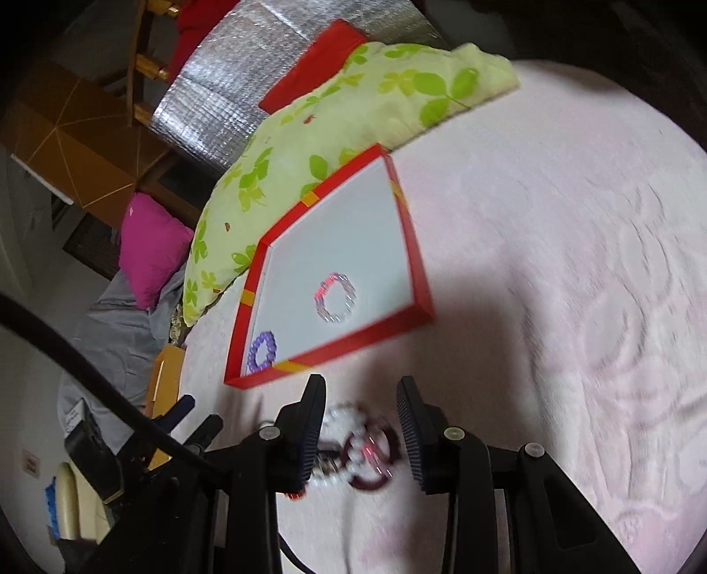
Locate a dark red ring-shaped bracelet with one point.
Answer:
[371, 459]

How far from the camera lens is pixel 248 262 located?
0.503m

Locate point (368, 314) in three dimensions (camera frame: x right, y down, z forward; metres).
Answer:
(0.008, 0.002, 0.229)

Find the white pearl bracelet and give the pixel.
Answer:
(347, 424)

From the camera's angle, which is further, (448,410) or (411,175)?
(411,175)

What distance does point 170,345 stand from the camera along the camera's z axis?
0.631m

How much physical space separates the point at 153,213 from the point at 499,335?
1.068 meters

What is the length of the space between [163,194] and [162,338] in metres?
0.549

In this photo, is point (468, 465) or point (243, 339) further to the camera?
point (243, 339)

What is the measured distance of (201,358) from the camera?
0.506 m

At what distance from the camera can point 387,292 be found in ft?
0.739

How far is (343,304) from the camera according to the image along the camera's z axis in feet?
0.831

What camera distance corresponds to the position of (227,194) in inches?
18.40

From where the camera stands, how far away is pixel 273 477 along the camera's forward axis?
0.206 feet

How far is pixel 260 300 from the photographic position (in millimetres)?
391

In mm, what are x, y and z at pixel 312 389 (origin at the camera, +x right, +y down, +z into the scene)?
(-19, 32, 107)

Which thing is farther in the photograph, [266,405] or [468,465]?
[266,405]

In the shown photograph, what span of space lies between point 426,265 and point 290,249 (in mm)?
242

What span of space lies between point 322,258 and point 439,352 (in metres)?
0.191
